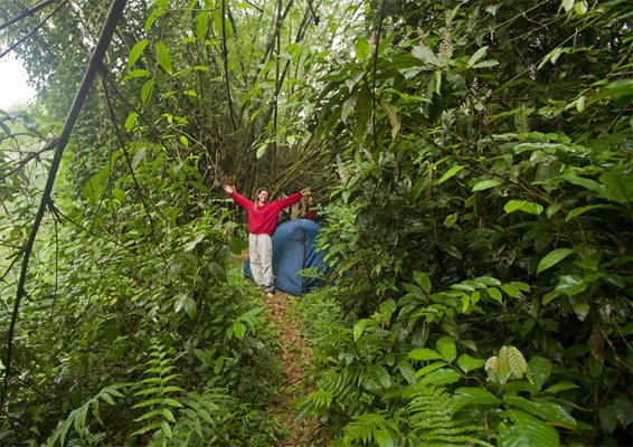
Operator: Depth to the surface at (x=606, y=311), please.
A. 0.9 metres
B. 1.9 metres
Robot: B
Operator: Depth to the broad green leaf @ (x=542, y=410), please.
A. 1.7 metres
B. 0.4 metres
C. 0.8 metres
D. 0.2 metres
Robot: A
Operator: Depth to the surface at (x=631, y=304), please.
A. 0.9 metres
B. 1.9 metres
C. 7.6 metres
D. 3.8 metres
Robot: B
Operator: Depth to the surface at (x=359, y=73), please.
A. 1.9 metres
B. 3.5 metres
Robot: A
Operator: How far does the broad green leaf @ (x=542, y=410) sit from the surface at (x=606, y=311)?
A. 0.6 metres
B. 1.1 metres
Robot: A
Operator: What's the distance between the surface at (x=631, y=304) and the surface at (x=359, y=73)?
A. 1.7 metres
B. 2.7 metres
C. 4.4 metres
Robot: A
